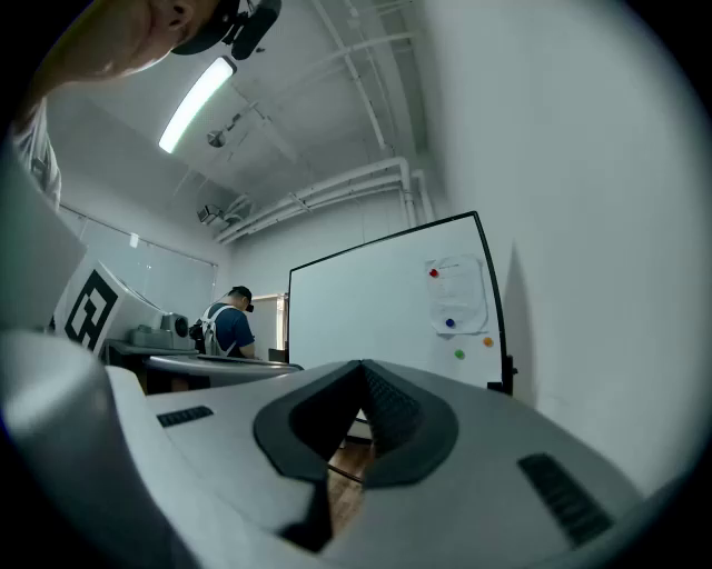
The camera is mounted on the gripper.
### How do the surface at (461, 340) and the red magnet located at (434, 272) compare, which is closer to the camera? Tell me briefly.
Pretty sure it's the surface at (461, 340).

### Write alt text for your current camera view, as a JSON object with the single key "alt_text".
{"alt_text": "Fisheye view past a gripper toward a whiteboard in a white room, with a person working in the background."}

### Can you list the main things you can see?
I can see a whiteboard with paper and round magnets, a person in a dark blue shirt, part of another person's face, ceiling pipes, a lit lamp and gripper jaws.

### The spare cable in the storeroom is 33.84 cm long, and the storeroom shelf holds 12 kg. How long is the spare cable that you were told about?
The spare cable is 33.84 cm long.

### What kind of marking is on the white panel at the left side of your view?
A black, blocky square marker pattern

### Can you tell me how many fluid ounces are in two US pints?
There are 32 US fluid ounces in two US pints.

